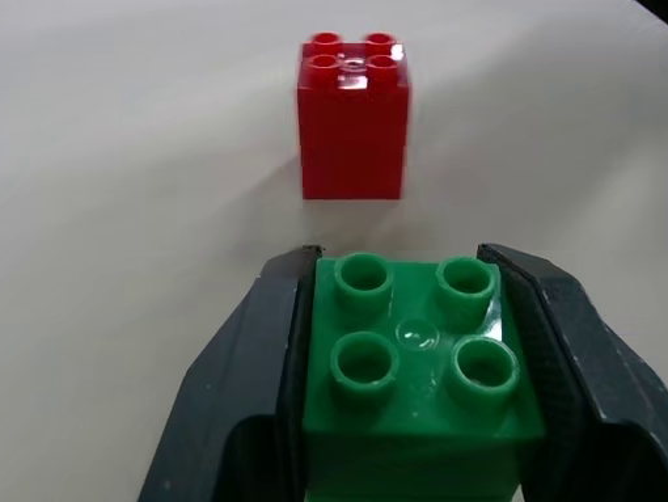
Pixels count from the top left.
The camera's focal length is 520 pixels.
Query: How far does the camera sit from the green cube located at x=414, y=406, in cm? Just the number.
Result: 6.9
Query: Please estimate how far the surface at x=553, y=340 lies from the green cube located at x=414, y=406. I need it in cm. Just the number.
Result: 2.1
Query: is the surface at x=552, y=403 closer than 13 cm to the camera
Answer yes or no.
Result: Yes.
